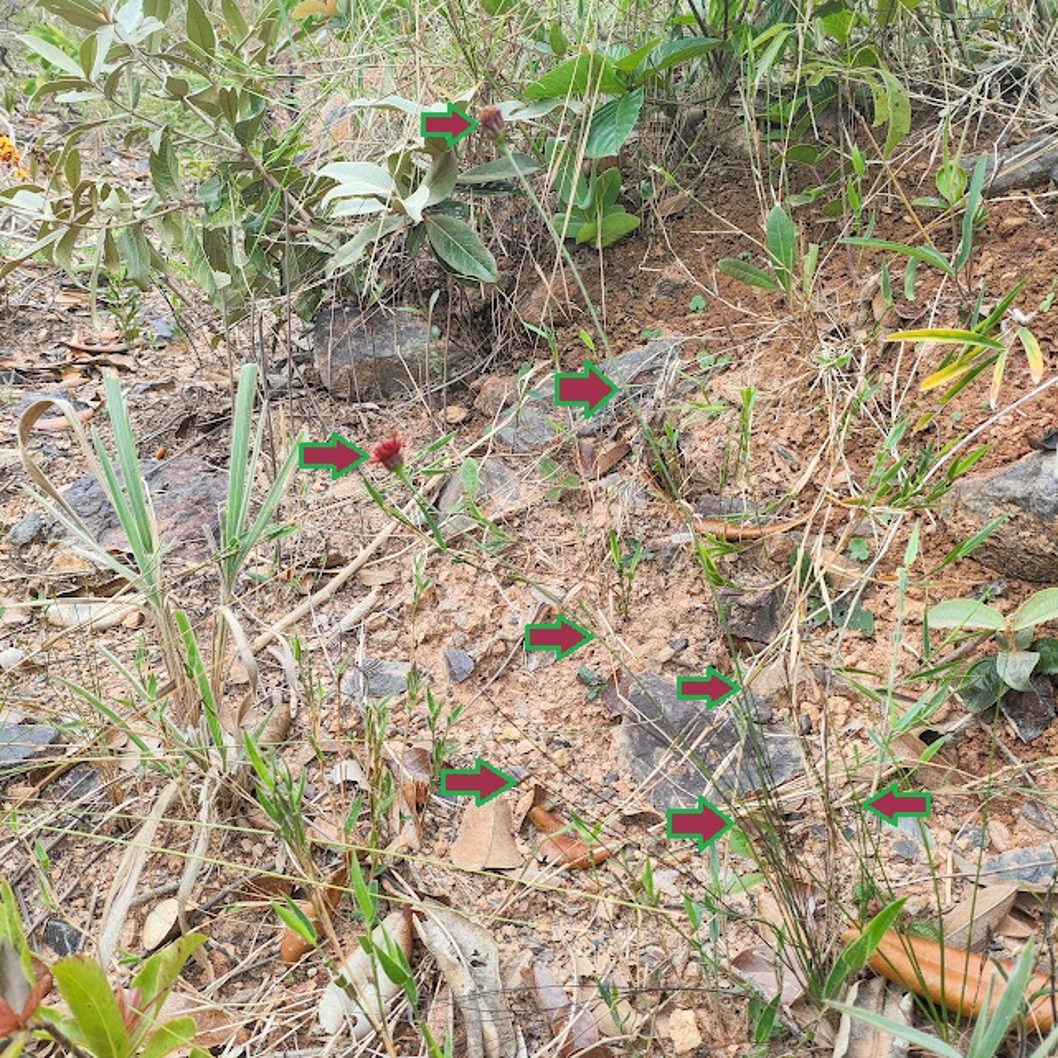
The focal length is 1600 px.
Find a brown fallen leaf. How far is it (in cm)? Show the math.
Location: (565, 1015)
Endpoints: (527, 966), (596, 1057)
Span in pixels = √((596 - 527)² + (1057 - 966)²) = 114 px
Real span ≈ 6.3 cm
Depth = focal length · real span / span in pixels = 1600 · 6.3 / 114 = 88.4 cm
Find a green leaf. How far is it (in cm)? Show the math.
Location: (578, 78)
Endpoints: (524, 93), (613, 73)
Span in pixels = √((613 - 524)² + (93 - 73)²) = 91 px
Real span ≈ 6.9 cm
Depth = focal length · real span / span in pixels = 1600 · 6.9 / 91 = 121.3 cm
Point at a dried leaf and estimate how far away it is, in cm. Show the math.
Location: (977, 916)
Endpoints: (944, 943), (1015, 885)
Span in pixels = √((1015 - 944)² + (943 - 885)²) = 92 px
Real span ≈ 5.1 cm
Depth = focal length · real span / span in pixels = 1600 · 5.1 / 92 = 88.7 cm
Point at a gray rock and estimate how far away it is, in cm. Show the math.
Location: (697, 745)
Endpoints: (608, 707), (801, 773)
Span in pixels = √((801 - 608)² + (773 - 707)²) = 204 px
Real span ≈ 12.8 cm
Depth = focal length · real span / span in pixels = 1600 · 12.8 / 204 = 100.4 cm
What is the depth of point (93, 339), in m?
1.586
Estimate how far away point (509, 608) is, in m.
1.124
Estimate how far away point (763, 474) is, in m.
1.133
